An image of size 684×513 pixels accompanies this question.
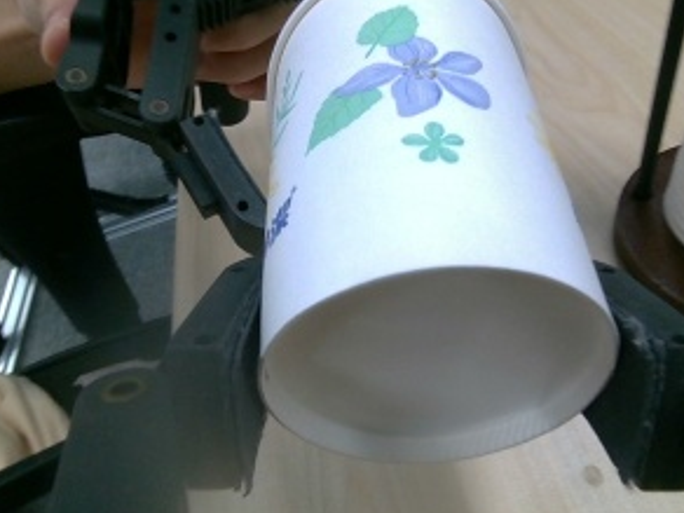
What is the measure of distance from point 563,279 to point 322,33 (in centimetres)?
5.7

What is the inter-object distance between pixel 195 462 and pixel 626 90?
0.30 metres

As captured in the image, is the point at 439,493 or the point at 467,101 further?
the point at 439,493

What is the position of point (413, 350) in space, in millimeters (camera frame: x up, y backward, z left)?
(-13, -70, -10)

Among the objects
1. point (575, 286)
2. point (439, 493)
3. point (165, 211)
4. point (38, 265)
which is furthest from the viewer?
point (165, 211)

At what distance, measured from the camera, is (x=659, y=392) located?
0.216 ft

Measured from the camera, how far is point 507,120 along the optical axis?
70mm

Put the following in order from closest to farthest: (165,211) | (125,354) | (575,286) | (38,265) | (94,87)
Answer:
(575,286), (94,87), (125,354), (38,265), (165,211)

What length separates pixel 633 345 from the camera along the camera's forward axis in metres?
0.07

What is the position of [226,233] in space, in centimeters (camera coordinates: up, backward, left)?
(1.3, -28.5, 6.3)

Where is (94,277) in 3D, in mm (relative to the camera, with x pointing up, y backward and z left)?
(-19, -462, 218)

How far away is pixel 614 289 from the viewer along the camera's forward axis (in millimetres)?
79

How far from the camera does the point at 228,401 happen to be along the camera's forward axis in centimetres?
6.6

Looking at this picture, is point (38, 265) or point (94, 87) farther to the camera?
point (38, 265)

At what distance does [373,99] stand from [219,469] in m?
0.06

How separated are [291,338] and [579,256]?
0.128 feet

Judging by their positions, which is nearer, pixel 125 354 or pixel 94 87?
pixel 94 87

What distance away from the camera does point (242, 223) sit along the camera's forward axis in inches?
5.15

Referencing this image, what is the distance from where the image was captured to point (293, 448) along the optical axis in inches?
7.74

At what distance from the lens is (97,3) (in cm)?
14.1

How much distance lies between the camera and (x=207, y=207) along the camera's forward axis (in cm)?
13.6

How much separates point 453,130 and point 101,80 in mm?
112
